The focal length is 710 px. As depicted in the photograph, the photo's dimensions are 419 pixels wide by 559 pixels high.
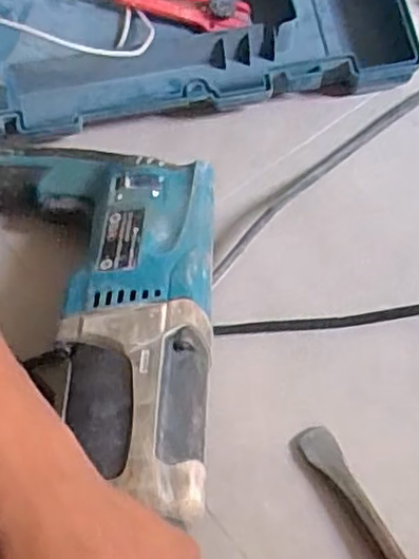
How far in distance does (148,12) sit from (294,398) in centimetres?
35.5

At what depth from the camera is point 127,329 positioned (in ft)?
1.300

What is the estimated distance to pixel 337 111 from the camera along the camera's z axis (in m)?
0.569

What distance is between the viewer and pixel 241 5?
1.891ft

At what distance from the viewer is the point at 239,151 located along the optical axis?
0.563 metres

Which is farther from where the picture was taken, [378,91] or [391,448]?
[378,91]

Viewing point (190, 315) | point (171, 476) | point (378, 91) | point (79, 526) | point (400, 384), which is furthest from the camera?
point (378, 91)

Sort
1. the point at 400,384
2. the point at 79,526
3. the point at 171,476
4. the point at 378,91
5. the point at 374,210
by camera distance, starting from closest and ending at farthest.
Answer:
the point at 79,526 → the point at 171,476 → the point at 400,384 → the point at 374,210 → the point at 378,91

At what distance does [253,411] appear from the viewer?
1.505 ft

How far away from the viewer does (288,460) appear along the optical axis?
445 mm

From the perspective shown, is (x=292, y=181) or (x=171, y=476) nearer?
(x=171, y=476)

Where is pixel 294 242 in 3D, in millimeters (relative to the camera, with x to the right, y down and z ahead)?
(62, -27, 506)

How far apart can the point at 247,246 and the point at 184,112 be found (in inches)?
5.66

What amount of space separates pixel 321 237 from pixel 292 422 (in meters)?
0.137

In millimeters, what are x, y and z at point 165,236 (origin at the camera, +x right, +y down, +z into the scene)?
(-27, -26, 441)

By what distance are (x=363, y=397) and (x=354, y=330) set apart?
48 millimetres

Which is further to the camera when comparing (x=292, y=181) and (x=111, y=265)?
(x=292, y=181)

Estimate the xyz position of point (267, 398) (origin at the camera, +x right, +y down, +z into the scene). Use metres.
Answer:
(0.038, 0.078, 0.463)

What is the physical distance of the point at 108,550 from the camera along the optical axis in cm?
29.2

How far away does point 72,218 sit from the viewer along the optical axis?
1.622ft

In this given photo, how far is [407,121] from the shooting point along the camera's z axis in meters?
0.561

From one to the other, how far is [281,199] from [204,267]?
0.116 m

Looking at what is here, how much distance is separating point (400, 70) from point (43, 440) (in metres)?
0.397
